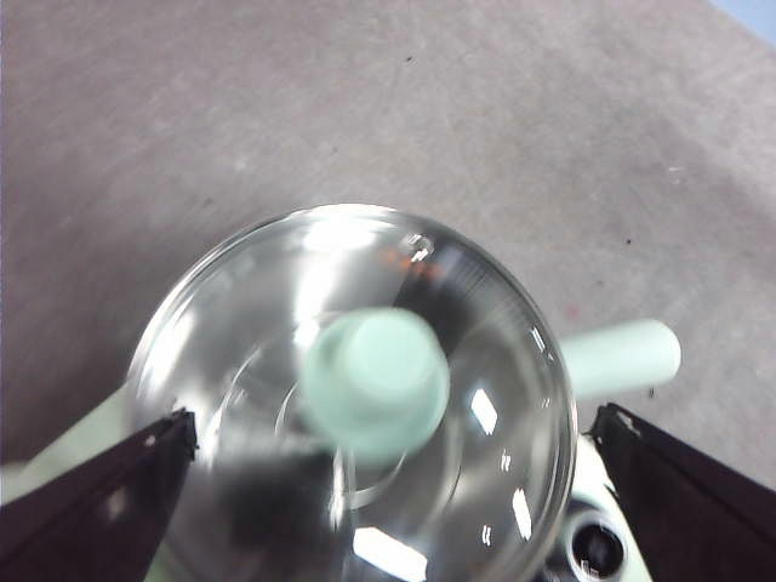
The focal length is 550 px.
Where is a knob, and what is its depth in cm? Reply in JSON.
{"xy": [375, 382], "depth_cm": 15.7}
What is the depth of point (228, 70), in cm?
43.3
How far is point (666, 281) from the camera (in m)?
0.437
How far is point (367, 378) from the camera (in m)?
0.157
